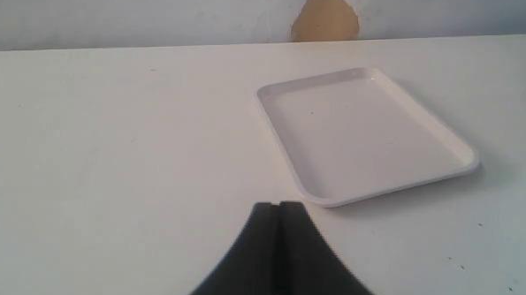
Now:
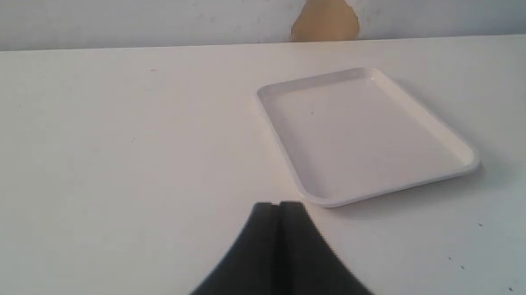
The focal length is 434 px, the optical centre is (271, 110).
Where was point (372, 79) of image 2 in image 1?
[372, 79]
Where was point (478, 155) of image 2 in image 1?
[478, 155]
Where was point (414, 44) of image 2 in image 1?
[414, 44]
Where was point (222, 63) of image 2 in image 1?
[222, 62]
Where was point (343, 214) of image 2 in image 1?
[343, 214]
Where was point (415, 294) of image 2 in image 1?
[415, 294]
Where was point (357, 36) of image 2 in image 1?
[357, 36]
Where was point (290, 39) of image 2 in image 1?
[290, 38]
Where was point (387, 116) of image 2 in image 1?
[387, 115]
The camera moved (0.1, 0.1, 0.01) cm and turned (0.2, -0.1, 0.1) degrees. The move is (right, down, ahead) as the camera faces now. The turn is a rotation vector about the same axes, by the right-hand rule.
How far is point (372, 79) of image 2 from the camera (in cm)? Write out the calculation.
Match in image 1: (372, 79)
Lens distortion: small
Without the rotation = (372, 79) rotated by (-0.2, 0.1, -0.1) degrees = (373, 80)
Disparity in x = 373 - 372 = 1 px, too small to triangulate
Estimated depth ≈ 60.5 cm
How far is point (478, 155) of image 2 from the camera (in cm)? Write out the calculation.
Match in image 1: (478, 155)
Lens distortion: small
Without the rotation = (478, 155) rotated by (-0.2, 0.1, -0.1) degrees = (479, 156)
Disparity in x = 479 - 478 = 1 px, too small to triangulate
Estimated depth ≈ 42.7 cm
